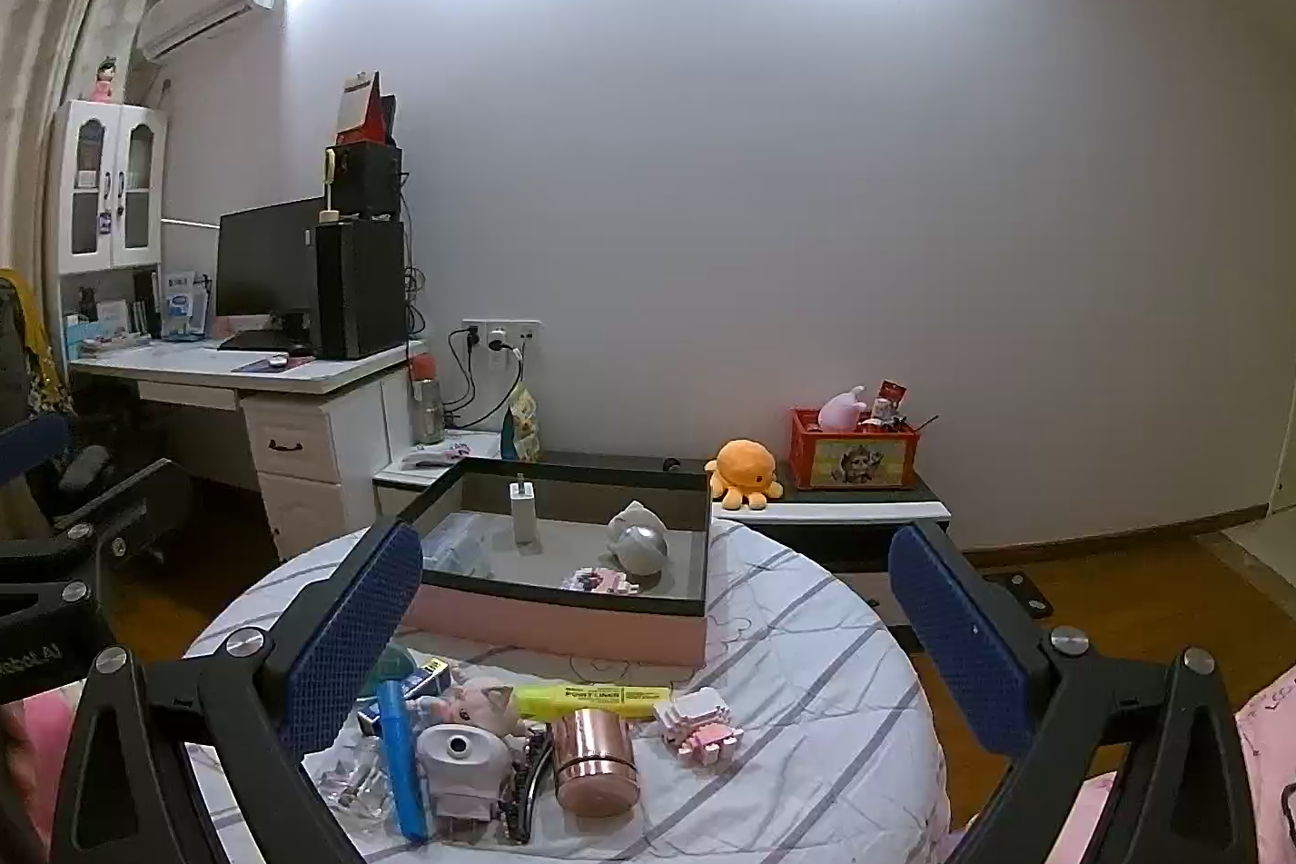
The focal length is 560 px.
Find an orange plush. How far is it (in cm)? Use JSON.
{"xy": [746, 465], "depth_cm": 127.8}
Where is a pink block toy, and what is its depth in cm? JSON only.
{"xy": [706, 738], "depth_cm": 26.3}
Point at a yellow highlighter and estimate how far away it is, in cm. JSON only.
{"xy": [593, 697], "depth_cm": 30.6}
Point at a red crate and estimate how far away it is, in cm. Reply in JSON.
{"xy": [855, 456], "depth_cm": 132.4}
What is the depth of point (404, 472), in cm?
132.0
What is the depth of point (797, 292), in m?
1.471
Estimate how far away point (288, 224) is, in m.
1.417
